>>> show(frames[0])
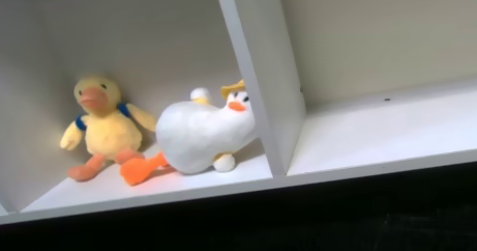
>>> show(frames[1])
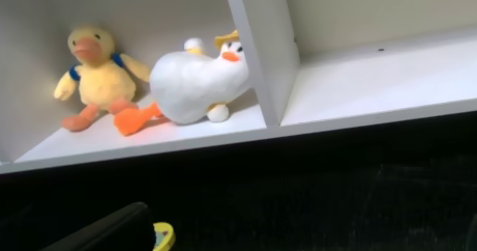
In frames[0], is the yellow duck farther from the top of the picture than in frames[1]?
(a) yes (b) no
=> (a) yes
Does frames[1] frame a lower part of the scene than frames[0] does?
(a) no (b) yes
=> (b) yes
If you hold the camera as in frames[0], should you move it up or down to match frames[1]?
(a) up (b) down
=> (b) down
